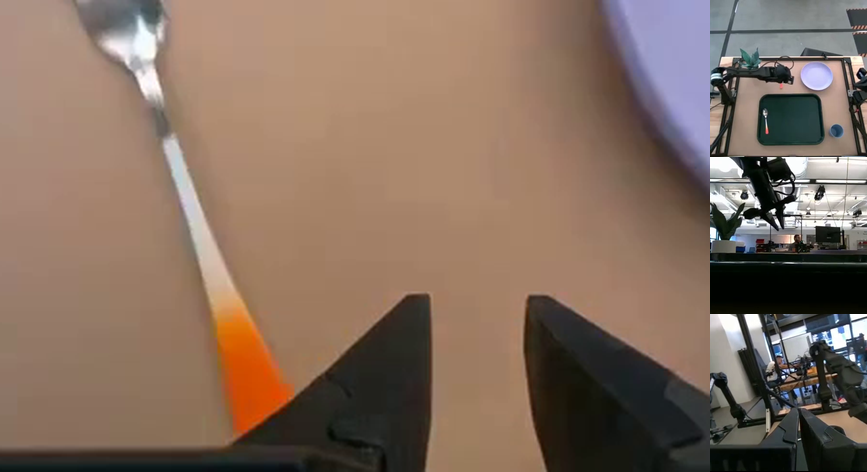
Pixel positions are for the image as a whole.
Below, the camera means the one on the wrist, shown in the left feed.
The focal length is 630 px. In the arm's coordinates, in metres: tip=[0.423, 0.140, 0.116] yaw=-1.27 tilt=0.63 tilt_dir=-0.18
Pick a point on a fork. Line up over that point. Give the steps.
Fork: pixel (168, 149)
Where the gripper would land: (352, 330)
Error right in the picture: about -0.061 m
Error up in the picture: about 0.057 m
Picture right, in the arm's axes = (cos(yaw), sin(yaw)) = (cos(-1.27), sin(-1.27)) = (0.296, -0.955)
Picture up, in the arm's axes = (-sin(yaw), cos(yaw)) = (0.955, 0.296)
Move = error right * picture right + error up * picture up = -0.061 * (0.296, -0.955) + 0.057 * (0.955, 0.296) = (0.036, 0.075) m
Goal = tip + move = (0.423, 0.140) + (0.036, 0.075) = (0.459, 0.215) m
Distance to move = sqrt(0.036^2 + 0.075^2) = 0.083 m
Lined up before moving (within 0.02 m)? 0.083 >= 0.02, so no
